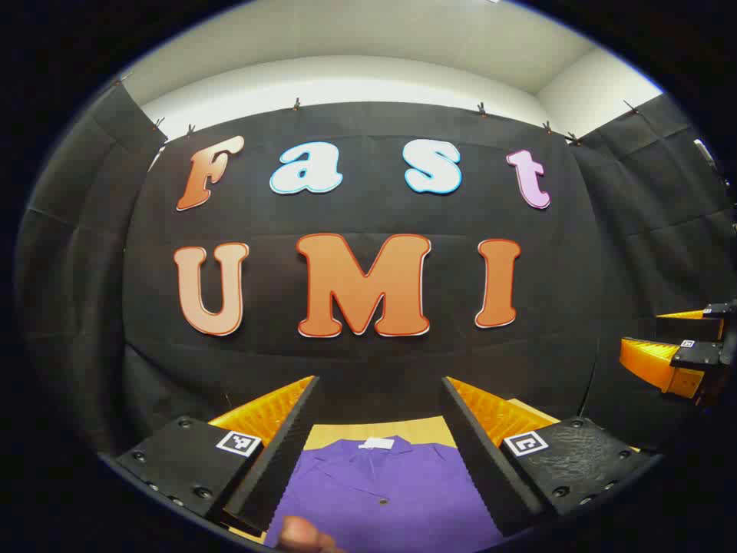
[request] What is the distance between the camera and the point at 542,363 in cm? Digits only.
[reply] 71.9
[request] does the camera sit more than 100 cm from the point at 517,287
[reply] No.
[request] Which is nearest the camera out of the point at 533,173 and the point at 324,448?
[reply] point at 324,448
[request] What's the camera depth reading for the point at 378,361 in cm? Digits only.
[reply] 72.4
